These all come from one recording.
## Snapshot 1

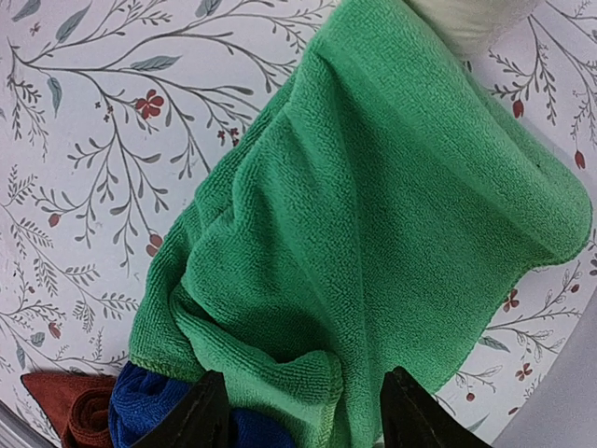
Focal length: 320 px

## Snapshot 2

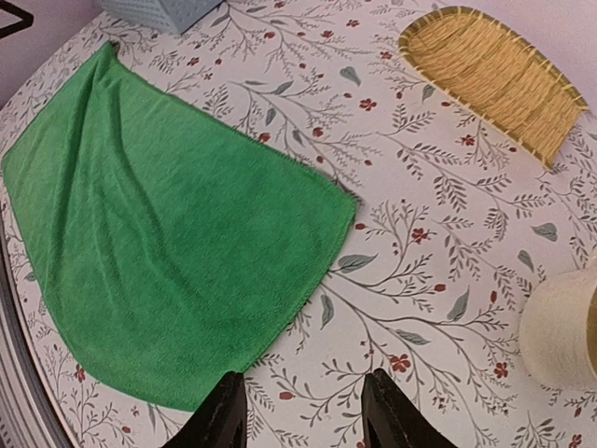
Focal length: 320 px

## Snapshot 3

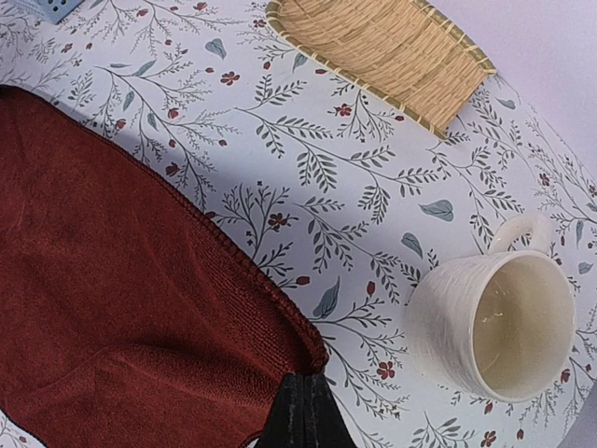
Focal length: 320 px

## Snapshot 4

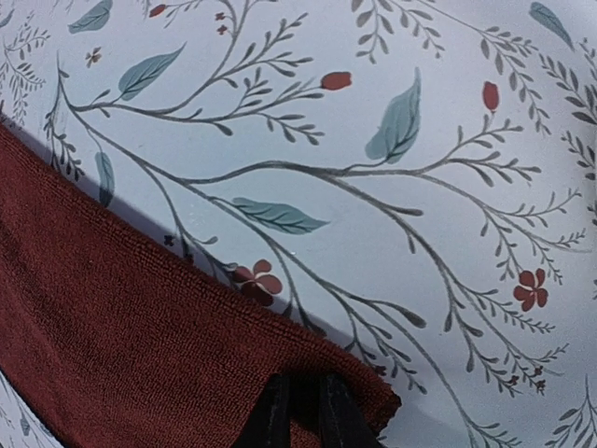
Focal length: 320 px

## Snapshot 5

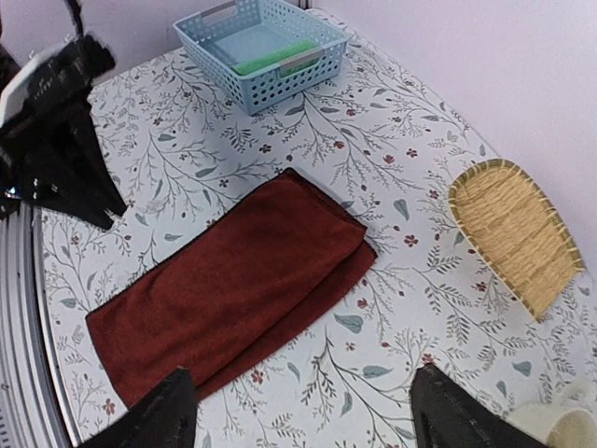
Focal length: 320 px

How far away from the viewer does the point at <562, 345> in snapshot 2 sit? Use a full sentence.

Measured from the camera, the point at <562, 345> in snapshot 2 is 0.149 m away.

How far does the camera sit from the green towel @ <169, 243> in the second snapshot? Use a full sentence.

In camera coordinates, the green towel @ <169, 243> in the second snapshot has a depth of 0.281 m.

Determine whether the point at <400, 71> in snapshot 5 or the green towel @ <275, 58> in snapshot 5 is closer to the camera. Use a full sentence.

Of the point at <400, 71> in snapshot 5 and the green towel @ <275, 58> in snapshot 5, the shallower in depth is the green towel @ <275, 58> in snapshot 5.

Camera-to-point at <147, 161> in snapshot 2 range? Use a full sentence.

Seen from the camera, the point at <147, 161> in snapshot 2 lies at a depth of 0.320 m.

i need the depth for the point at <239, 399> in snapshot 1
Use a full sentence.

The point at <239, 399> in snapshot 1 has a depth from the camera of 0.126 m.

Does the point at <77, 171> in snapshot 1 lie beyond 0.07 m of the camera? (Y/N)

Y

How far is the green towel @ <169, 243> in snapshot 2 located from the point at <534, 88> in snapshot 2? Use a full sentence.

The point at <534, 88> in snapshot 2 lies at a distance from the green towel @ <169, 243> in snapshot 2 of about 0.418 m.

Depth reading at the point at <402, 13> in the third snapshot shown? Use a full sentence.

The distance from the camera to the point at <402, 13> in the third snapshot shown is 0.276 m.

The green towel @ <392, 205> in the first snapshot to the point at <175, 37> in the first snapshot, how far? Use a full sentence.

The distance of the green towel @ <392, 205> in the first snapshot from the point at <175, 37> in the first snapshot is about 0.134 m.

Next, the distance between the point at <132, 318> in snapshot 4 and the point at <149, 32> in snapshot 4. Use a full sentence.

The direct distance between the point at <132, 318> in snapshot 4 and the point at <149, 32> in snapshot 4 works out to 0.113 m.

